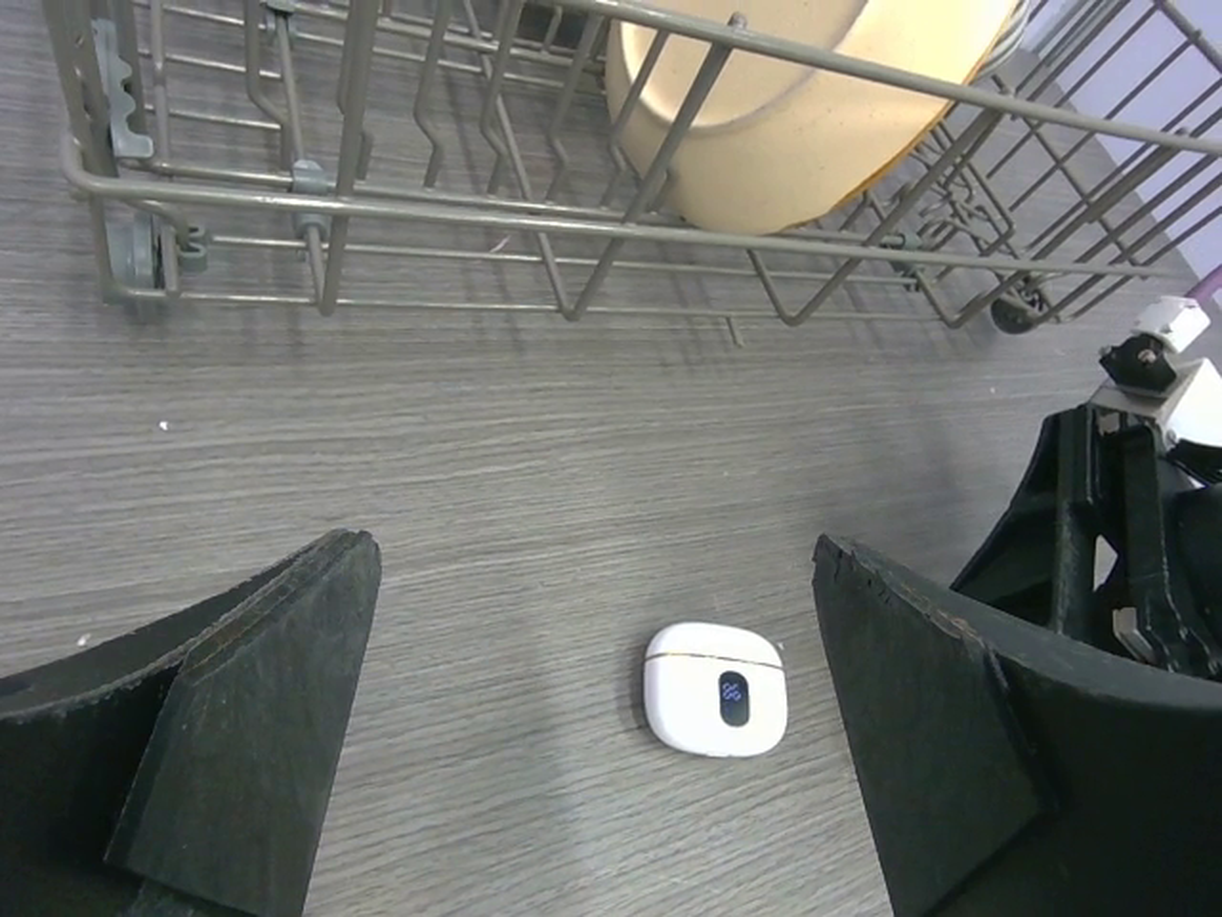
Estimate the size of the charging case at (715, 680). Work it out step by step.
True size ≈ 4.3 cm
Edge pixels: (715, 625), (715, 755)
Size in the image = 755 − 625 = 130 px
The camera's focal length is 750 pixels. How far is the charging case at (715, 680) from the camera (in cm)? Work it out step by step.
Depth = focal length × true size ÷ size in the image = 750 × 4.3 ÷ 130 = 24.8 cm
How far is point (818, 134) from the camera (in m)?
0.260
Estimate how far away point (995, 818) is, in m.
0.081
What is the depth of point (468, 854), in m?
0.220
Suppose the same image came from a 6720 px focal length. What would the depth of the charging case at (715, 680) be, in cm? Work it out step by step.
Depth = focal length × true size ÷ size in the image = 6720 × 4.3 ÷ 130 = 222.3 cm
